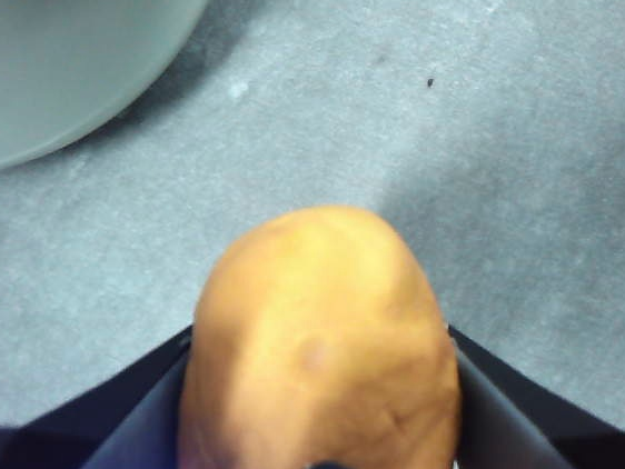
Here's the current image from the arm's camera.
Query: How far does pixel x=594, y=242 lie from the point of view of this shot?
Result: The depth is 214 mm.
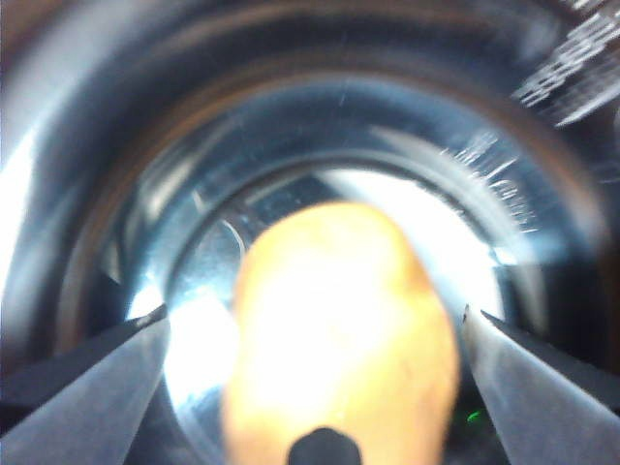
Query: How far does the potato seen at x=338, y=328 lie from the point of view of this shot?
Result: The depth is 105 mm.
